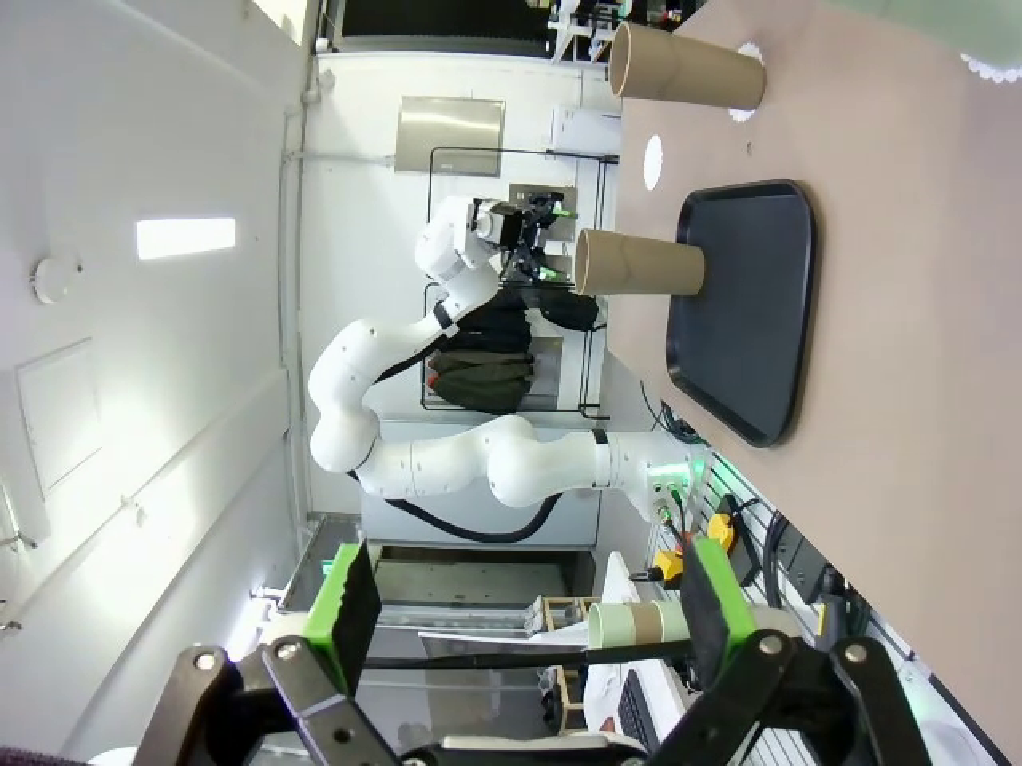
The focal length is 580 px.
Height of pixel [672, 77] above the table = 11.0 centimetres
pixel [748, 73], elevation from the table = 2.2 centimetres
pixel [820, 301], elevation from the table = 0.0 centimetres
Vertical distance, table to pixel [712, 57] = 6.6 centimetres
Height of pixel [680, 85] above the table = 9.8 centimetres
